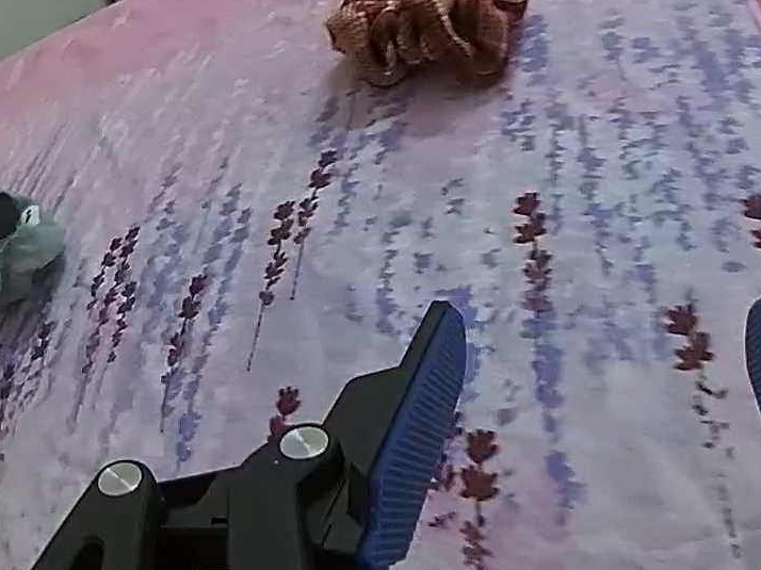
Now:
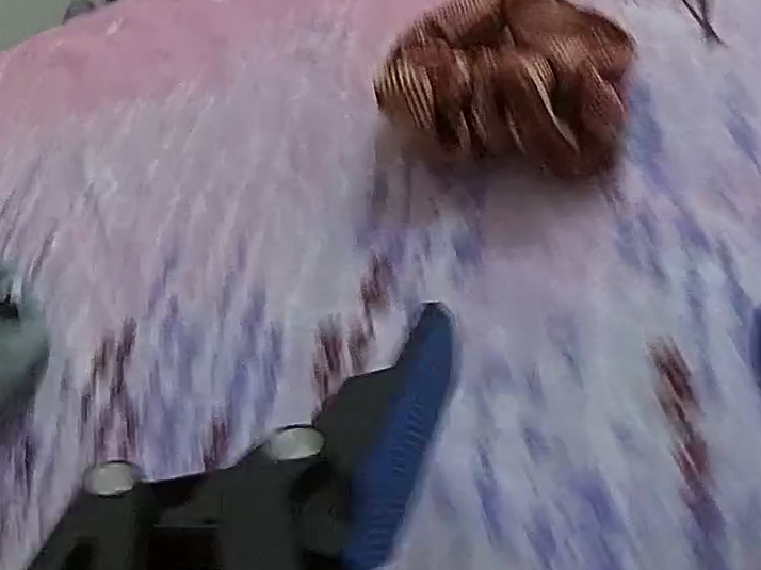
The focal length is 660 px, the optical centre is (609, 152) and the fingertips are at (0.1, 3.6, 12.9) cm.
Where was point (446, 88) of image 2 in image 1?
[377, 25]
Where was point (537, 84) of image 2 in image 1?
[441, 12]
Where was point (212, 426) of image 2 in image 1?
[191, 284]
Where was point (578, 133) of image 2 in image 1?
[474, 47]
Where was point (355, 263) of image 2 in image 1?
[309, 159]
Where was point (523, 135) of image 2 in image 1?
[434, 53]
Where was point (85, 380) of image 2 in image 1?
[96, 273]
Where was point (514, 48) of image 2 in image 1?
out of view
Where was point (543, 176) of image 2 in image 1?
[452, 84]
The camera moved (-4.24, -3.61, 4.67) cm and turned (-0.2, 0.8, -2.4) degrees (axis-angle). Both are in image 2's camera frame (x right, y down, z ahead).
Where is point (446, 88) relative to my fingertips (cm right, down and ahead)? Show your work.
Match in image 1: (377, 25)
Lens distortion: too large to triangulate
Depth by eye ≈ 19.3 cm
Right of the camera = (x − centre x) × depth / focal length = (446 − 609) × 19.3 / 660 = -4.8 cm
Down from the camera = (y − centre y) × depth / focal length = (88 − 152) × 19.3 / 660 = -1.9 cm
Offset = (right, down, depth) − fingertips = (-4.8, -1.9, 19.3) − (0.1, 3.6, 12.9) = (-4.9, -5.5, 6.4) cm
Between the fingers? no
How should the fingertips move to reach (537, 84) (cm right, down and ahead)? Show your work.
Match in image 1: (441, 12)
Lens distortion: too large to triangulate
Depth by eye ≈ 18.6 cm
Right of the camera = (x − centre x) × depth / focal length = (537 − 609) × 18.6 / 660 = -2.0 cm
Down from the camera = (y − centre y) × depth / focal length = (84 − 152) × 18.6 / 660 = -1.9 cm
Offset = (right, down, depth) − fingertips = (-2.0, -1.9, 18.6) − (0.1, 3.6, 12.9) = (-2.1, -5.5, 5.7) cm
Between the fingers? no
